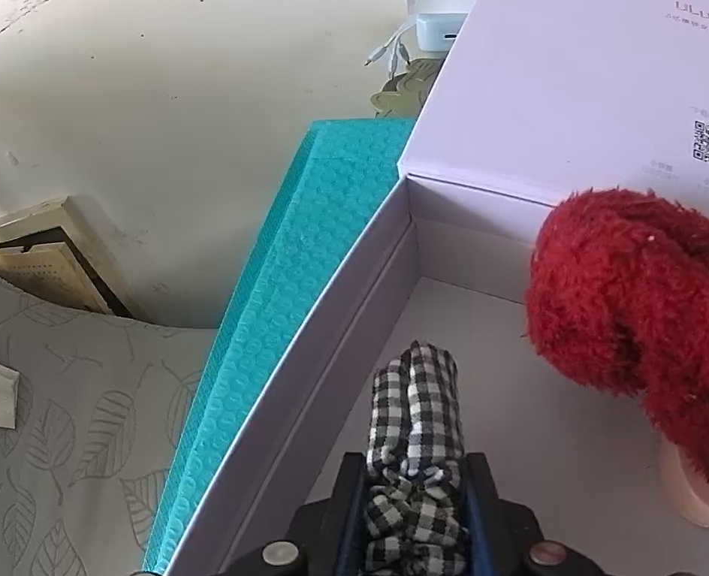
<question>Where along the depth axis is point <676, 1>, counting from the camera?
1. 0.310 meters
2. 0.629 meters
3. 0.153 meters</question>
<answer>3.</answer>
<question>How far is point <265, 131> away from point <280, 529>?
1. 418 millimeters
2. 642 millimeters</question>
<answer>1.</answer>
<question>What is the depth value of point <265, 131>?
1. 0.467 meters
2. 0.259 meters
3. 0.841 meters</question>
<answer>1.</answer>
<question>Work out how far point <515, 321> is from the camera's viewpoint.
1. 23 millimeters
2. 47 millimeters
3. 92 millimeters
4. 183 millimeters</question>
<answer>4.</answer>
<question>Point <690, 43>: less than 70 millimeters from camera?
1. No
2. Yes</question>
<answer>1.</answer>
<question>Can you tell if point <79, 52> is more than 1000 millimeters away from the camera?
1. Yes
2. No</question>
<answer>2.</answer>
